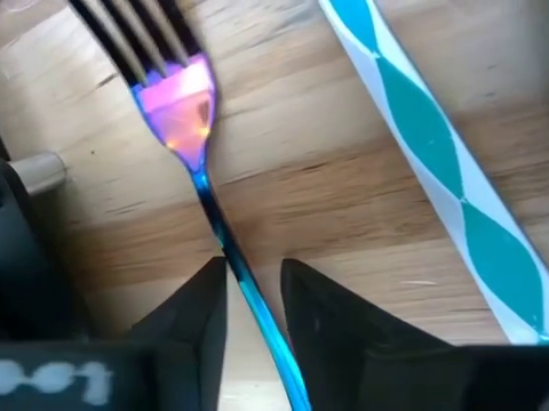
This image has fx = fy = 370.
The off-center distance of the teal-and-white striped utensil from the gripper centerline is 4 centimeters right.
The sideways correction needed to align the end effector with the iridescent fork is 2 centimeters left.
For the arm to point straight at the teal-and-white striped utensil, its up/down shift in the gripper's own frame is 4 centimeters up.
